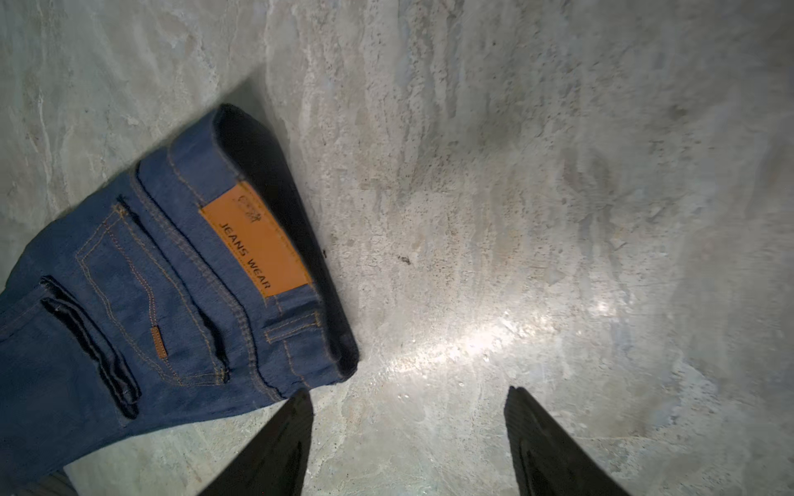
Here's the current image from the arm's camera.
Would cropping away the right half of this picture keep the pocket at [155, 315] in view?
Answer:
yes
With pixel x growing to the right, is the pocket's x-coordinate larger or smaller than the gripper's in the camera image?
Answer:
smaller
